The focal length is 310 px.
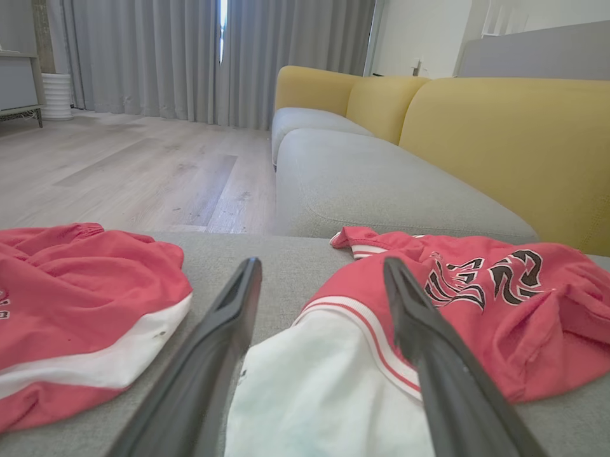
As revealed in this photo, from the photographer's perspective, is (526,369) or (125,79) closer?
(526,369)

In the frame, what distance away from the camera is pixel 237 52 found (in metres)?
3.180

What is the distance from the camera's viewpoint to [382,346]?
19.3cm

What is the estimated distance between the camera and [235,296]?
9.0 centimetres

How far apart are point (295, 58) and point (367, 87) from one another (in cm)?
144.5

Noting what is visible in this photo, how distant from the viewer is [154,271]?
0.235 meters

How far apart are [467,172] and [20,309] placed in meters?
1.104

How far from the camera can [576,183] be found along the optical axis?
633 mm

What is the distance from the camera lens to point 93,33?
2988 mm

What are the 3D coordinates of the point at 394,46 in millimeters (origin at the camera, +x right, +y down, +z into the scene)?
(732, -1490, 2530)

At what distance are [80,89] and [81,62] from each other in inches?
9.84

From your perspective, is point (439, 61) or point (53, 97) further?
point (53, 97)

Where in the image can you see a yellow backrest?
(549, 146)

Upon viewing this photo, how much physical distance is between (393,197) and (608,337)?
0.456m

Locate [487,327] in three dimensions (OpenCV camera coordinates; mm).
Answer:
(140, 76, 226)

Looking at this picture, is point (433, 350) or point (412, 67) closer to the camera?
point (433, 350)

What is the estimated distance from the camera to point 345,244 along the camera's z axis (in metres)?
0.379

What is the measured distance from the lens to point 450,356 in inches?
2.52
